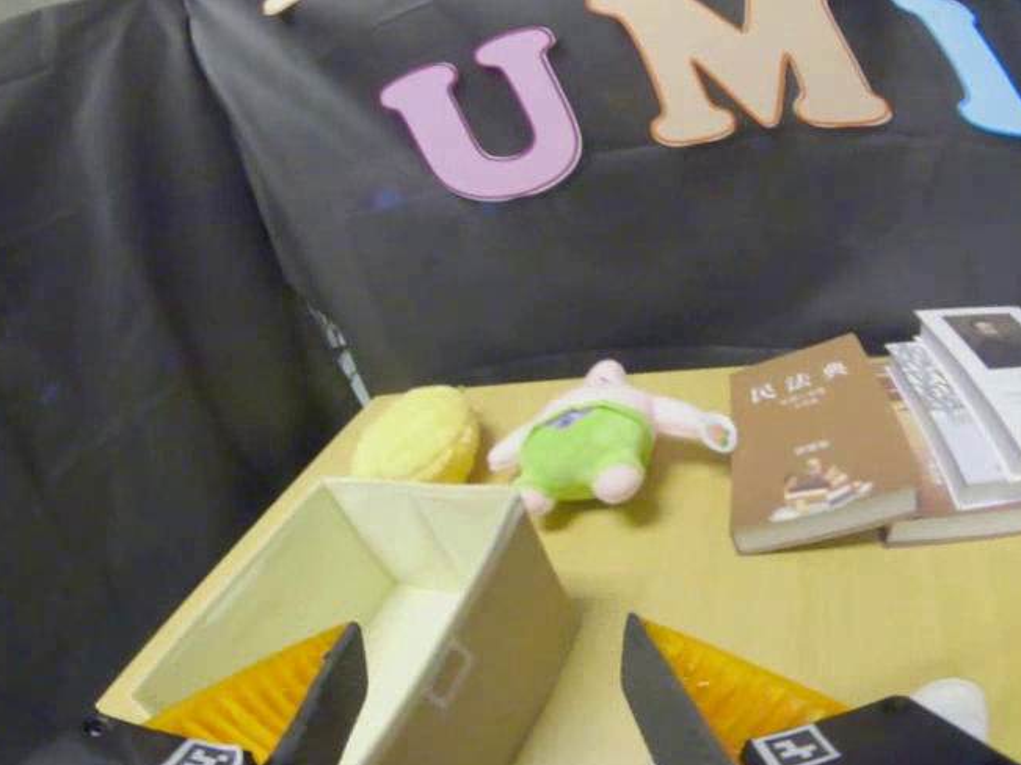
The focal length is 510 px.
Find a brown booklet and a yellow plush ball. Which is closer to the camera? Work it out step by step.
Brown booklet: pixel (821, 456), depth ≈ 38.5 cm
Yellow plush ball: pixel (416, 449), depth ≈ 58.9 cm
Compare the depths: 38.5 < 58.9
Closer: brown booklet
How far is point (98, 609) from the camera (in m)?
0.58
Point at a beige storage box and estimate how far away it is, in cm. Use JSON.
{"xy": [410, 558], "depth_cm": 43.5}
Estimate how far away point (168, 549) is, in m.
0.71
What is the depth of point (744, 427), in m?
0.49
